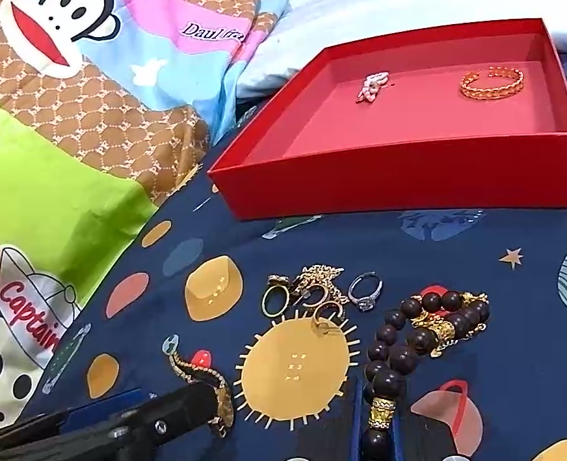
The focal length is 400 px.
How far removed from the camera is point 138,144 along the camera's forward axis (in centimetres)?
46.4

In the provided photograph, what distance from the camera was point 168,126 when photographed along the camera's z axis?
1.625 feet

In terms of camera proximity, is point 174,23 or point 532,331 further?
point 174,23

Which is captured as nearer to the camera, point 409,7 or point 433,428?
point 433,428

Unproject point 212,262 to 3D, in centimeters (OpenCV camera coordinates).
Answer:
(-4.9, 2.1, 27.7)

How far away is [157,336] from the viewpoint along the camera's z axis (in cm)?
26.6

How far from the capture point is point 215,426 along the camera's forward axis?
18.9 cm

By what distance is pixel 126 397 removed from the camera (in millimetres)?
196

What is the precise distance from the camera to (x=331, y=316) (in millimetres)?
210

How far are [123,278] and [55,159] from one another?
0.175 meters

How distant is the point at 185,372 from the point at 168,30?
1.864ft

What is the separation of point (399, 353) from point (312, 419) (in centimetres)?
7.3

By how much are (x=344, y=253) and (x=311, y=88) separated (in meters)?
0.235

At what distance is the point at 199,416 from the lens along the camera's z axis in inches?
6.15

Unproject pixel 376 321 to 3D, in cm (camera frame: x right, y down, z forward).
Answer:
(4.6, 4.6, 19.4)

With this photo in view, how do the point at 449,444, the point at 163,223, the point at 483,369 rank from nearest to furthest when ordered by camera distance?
the point at 449,444
the point at 483,369
the point at 163,223

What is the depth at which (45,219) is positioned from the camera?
353mm
